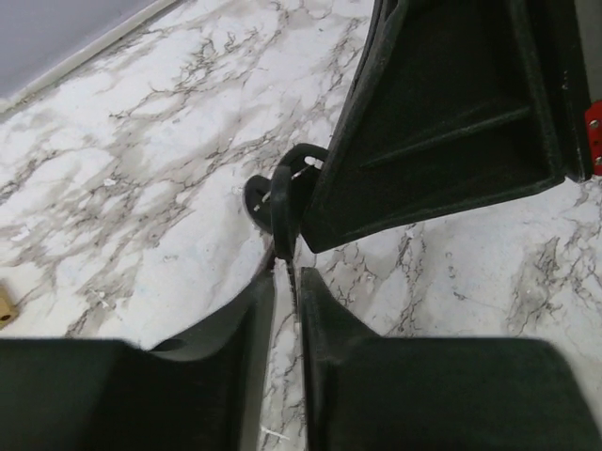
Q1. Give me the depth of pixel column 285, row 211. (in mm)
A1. around 120 millimetres

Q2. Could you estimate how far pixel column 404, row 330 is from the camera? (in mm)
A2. around 288 millimetres

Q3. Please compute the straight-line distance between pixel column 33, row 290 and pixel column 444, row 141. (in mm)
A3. around 337 millimetres

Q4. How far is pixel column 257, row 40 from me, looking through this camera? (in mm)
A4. around 430 millimetres

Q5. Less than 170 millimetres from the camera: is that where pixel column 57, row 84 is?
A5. no

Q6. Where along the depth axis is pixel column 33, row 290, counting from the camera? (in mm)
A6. around 301 millimetres

